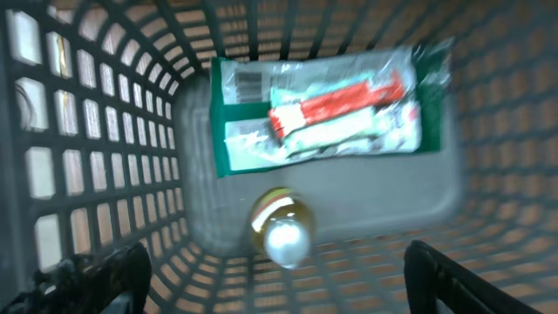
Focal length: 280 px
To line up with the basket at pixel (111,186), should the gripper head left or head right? Left
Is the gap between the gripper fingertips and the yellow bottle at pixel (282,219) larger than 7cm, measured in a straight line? Yes
